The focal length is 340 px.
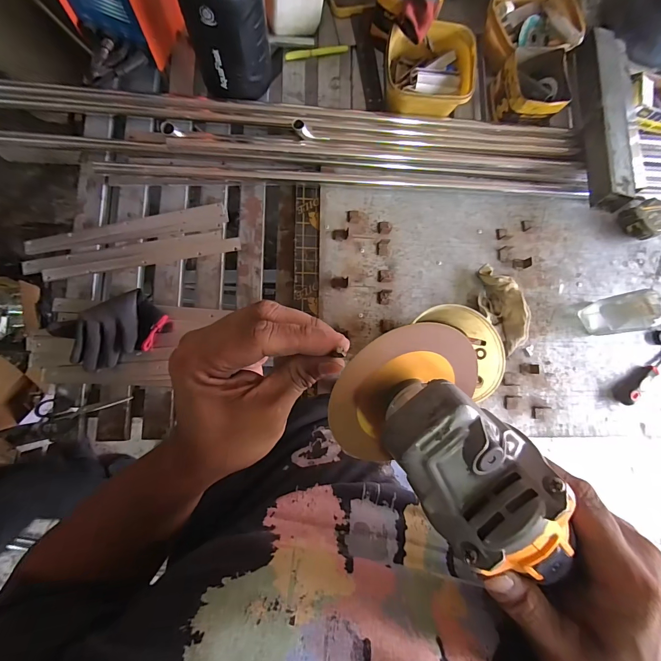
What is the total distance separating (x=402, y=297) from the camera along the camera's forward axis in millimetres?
678

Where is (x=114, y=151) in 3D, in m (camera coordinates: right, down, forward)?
(-0.424, -0.352, 0.673)

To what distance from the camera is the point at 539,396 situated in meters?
0.681

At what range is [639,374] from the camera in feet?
2.309

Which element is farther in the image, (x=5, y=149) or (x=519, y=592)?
(x=5, y=149)

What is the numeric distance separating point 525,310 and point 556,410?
0.215 metres

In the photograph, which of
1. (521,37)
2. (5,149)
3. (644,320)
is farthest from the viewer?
(5,149)

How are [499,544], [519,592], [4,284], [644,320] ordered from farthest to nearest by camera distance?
1. [4,284]
2. [644,320]
3. [519,592]
4. [499,544]

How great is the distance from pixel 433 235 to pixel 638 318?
39.7 cm

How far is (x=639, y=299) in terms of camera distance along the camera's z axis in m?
0.619

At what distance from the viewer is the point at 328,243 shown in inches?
26.55

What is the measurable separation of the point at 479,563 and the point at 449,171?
72.6 centimetres

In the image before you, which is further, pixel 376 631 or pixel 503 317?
pixel 503 317

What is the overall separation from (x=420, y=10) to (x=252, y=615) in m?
0.894

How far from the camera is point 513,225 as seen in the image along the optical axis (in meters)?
0.720

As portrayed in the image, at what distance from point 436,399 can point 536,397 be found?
628mm

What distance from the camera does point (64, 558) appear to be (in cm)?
27.2

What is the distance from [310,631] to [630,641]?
0.168 meters

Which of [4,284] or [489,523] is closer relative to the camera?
[489,523]

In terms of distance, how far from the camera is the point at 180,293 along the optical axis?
0.650 metres

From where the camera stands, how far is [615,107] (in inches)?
27.50

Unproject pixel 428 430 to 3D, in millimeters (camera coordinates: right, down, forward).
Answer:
(48, 49, 166)

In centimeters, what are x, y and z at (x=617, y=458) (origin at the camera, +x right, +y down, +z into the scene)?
(133.1, 59.2, 158.6)
